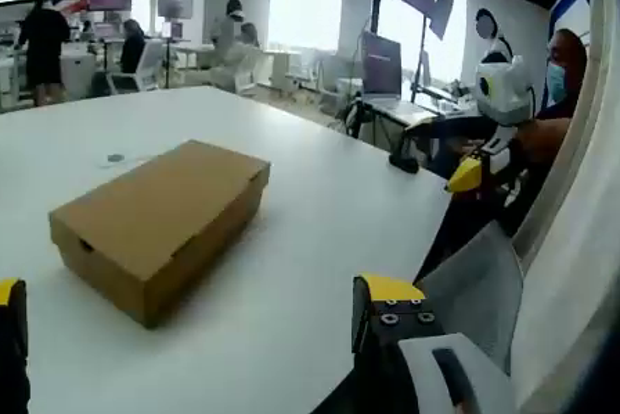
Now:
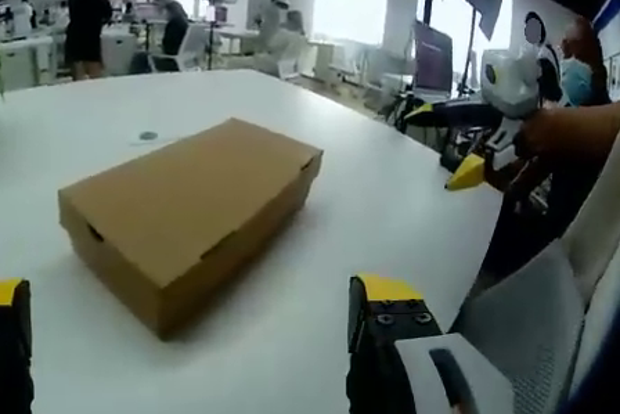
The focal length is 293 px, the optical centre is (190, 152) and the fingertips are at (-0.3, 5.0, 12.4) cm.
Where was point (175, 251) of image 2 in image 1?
[151, 252]
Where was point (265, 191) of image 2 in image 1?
[219, 201]
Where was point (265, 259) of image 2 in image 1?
[226, 258]
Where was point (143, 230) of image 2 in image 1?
[125, 239]
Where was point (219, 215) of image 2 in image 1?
[182, 222]
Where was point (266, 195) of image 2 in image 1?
[220, 205]
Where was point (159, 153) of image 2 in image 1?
[132, 173]
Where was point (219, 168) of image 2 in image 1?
[181, 185]
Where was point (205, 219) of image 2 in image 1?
[173, 226]
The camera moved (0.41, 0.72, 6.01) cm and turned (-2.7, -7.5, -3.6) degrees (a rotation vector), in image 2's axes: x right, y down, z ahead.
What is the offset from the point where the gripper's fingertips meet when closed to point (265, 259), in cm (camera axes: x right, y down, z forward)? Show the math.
Same point in image 1: (226, 258)
Lens distortion: too large to triangulate
Depth by eye ≈ 31.8 cm
Right of the camera ≈ 8.7 cm
Down from the camera ≈ 12.4 cm
From the fingertips = (right, down, depth) - fingertips = (8.7, 12.4, 31.8) - (-0.3, 5.0, 12.4) = (9.0, 7.4, 19.4) cm
Between the fingers? no
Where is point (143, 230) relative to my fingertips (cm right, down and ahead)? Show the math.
Same point in image 1: (125, 239)
Lens distortion: too large to triangulate
Depth by eye ≈ 22.8 cm
Right of the camera ≈ -3.8 cm
Down from the camera ≈ 6.2 cm
From the fingertips = (right, down, depth) - fingertips = (-3.8, 6.2, 22.8) - (-0.3, 5.0, 12.4) = (-3.5, 1.2, 10.4) cm
Between the fingers? no
